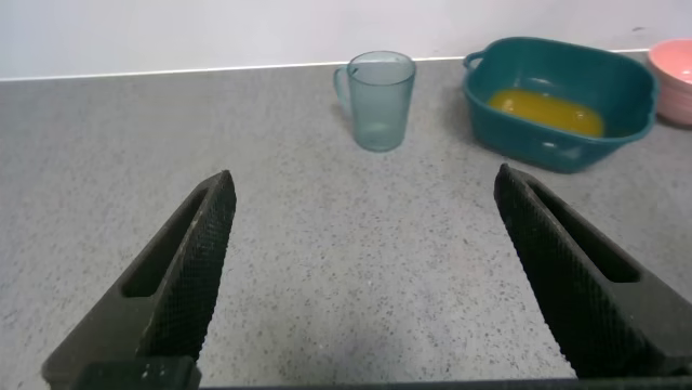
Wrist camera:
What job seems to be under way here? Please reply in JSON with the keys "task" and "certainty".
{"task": "possibly handling the cup or pouring liquid between containers", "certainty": "low"}
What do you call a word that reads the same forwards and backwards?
It is called a palindrome.
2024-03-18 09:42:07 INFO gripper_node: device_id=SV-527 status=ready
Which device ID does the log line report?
SV-527
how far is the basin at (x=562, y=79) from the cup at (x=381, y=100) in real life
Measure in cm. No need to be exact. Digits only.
30
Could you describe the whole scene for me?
A speckled gray surface runs up to a pale wall, with a translucent mug, a teal basin holding yellow liquid and a partly visible pink bowl near the back. Two black gripper fingers reach in from the left and right, with nothing between them.
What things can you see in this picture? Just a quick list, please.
Clear cup, teal basin with yellow liquid, pink bowl, black gripper fingers
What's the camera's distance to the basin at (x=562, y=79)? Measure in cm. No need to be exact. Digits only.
51
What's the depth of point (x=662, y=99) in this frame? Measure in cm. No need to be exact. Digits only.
47
